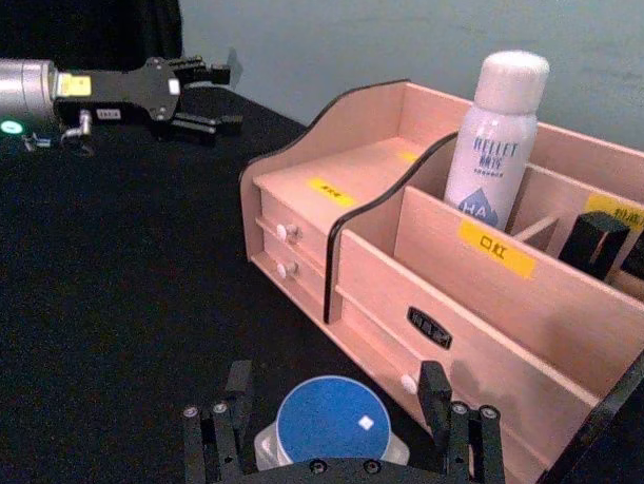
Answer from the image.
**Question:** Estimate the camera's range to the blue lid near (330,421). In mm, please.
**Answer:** Around 195mm.

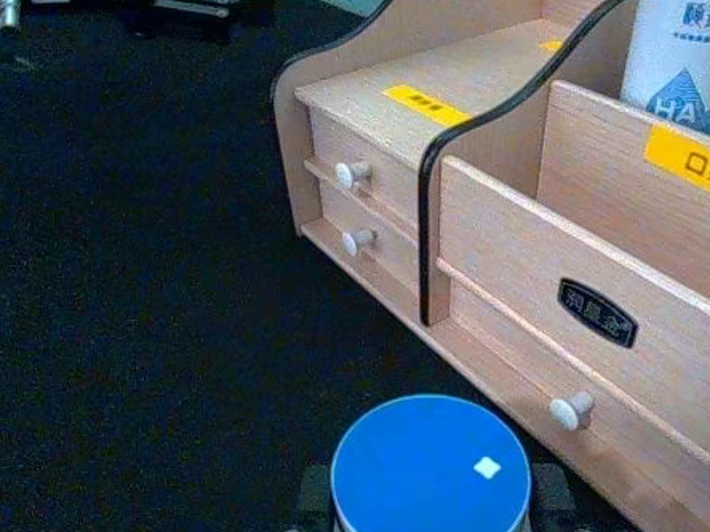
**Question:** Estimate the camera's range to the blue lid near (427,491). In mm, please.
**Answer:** Around 145mm.

